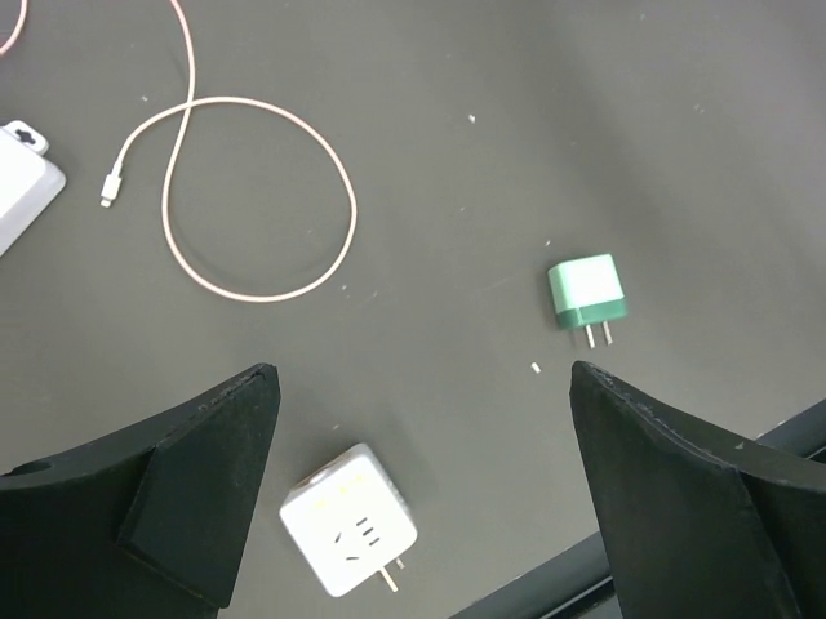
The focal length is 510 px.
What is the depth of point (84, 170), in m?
0.333
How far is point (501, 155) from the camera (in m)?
0.368
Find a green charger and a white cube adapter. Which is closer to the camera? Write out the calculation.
Green charger: pixel (587, 290), depth: about 33.5 cm
White cube adapter: pixel (349, 535), depth: about 27.0 cm
Depths: 27.0 < 33.5
Closer to the camera: white cube adapter
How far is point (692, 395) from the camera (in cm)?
36.3
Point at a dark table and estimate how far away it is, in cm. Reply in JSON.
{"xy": [542, 117], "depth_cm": 37.5}
